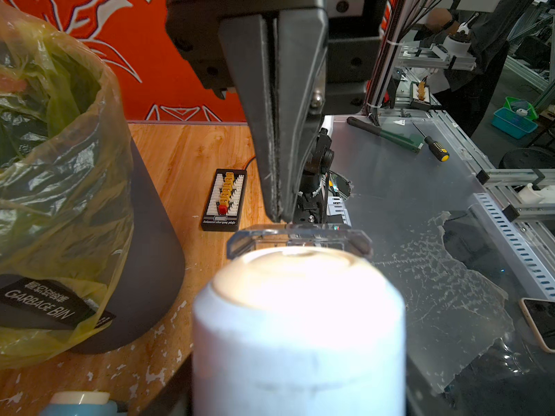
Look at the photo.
I want the one farther from the camera, the bin near (152,270) or the spot at pixel (469,72). The spot at pixel (469,72).
What depth does the camera see the spot at pixel (439,355) at in cm? Around 33.3 cm.
Looking at this photo, what's the depth of the spot at pixel (145,135) in cm? Around 62.3 cm.
